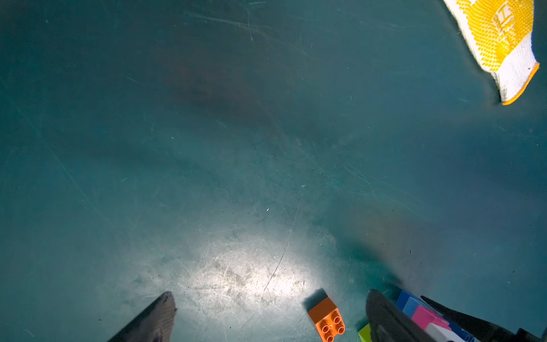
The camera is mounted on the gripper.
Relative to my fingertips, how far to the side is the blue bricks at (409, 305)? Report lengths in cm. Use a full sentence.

The left-right offset of the blue bricks at (409, 305) with respect to the end effector is 18.8 cm right.

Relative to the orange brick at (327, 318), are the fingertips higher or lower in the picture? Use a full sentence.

In the picture, the fingertips appear higher than the orange brick at (327, 318).

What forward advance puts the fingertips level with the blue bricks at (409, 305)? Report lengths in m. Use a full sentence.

The approach depth from the fingertips to the blue bricks at (409, 305) is about 0.096 m.

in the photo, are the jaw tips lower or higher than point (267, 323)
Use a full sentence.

The jaw tips are higher in the photo.

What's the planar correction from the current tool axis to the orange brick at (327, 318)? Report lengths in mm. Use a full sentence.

Aligning the claw with the orange brick at (327, 318) in the end effector's frame takes 64 mm right and 141 mm down.

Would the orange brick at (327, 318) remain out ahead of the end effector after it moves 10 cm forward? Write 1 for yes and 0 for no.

0

